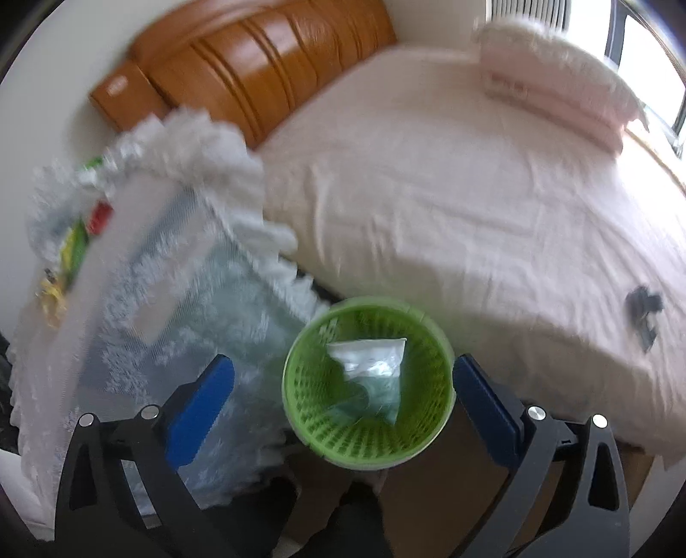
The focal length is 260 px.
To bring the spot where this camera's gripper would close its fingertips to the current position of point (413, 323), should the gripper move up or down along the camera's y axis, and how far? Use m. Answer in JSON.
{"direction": "down", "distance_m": 0.031}

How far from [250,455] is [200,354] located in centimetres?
38.6

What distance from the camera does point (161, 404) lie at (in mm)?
254

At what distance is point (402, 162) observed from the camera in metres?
0.596

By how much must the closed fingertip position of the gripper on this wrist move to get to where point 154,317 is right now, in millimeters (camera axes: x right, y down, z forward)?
(-195, -1, 91)

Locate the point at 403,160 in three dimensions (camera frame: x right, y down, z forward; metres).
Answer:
(0.152, -0.304, 0.599)

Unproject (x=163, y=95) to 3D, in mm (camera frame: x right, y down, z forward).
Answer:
(-460, -479, 429)

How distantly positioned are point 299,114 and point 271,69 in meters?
0.204

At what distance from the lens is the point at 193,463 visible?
1.101 feet

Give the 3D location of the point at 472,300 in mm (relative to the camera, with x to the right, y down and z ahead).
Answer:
(227, 31, 422)

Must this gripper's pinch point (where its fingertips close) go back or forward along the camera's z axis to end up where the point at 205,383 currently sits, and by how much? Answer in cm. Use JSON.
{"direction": "back", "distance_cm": 4.3}

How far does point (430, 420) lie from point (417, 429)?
3.7 centimetres

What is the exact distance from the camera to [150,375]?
0.757 feet

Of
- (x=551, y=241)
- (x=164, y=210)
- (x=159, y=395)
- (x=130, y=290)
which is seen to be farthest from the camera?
(x=551, y=241)

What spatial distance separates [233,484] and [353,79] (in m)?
1.427

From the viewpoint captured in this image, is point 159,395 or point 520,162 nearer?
point 159,395

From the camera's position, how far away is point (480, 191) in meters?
0.524

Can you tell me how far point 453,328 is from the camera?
1.454 feet

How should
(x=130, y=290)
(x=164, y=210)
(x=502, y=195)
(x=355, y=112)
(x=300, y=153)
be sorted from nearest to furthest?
1. (x=130, y=290)
2. (x=164, y=210)
3. (x=502, y=195)
4. (x=300, y=153)
5. (x=355, y=112)

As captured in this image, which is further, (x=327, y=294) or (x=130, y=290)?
(x=327, y=294)

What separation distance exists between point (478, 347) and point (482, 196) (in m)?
0.331

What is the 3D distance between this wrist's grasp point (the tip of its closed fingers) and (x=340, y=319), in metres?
0.331

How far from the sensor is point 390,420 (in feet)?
1.665

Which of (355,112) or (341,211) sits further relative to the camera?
(355,112)

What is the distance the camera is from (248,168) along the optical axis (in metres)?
0.250

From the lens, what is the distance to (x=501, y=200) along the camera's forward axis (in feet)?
1.656

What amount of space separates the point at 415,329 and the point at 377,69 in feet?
3.673
